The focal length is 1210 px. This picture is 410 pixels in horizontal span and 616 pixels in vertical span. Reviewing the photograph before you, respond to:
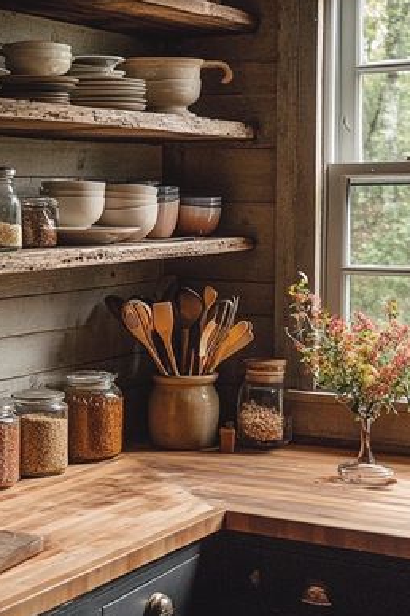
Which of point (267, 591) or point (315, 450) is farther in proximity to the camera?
point (315, 450)

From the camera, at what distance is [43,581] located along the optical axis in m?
2.21

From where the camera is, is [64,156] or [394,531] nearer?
[394,531]

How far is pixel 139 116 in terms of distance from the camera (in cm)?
299

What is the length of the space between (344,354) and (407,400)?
324mm

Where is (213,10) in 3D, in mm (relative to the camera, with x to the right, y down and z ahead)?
(24, -824, 3307)

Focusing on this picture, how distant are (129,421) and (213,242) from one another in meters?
0.61

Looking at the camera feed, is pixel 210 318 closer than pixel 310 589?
No

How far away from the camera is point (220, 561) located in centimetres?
280

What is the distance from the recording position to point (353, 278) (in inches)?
138

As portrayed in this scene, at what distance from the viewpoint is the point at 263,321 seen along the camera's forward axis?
361 centimetres

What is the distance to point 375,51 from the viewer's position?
11.3ft

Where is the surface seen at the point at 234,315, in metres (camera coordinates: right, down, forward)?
(0.09, 0.02, 3.51)

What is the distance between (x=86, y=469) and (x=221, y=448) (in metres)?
0.44

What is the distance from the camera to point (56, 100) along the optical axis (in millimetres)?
2762

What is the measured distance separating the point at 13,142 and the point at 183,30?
29.2 inches

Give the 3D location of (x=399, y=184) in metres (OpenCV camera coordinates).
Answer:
(0.55, -0.35, 3.42)

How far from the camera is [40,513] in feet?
8.72

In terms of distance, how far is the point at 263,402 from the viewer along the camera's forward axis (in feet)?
11.1

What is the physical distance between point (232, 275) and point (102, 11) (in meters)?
0.92

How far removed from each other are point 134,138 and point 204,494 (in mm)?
1172
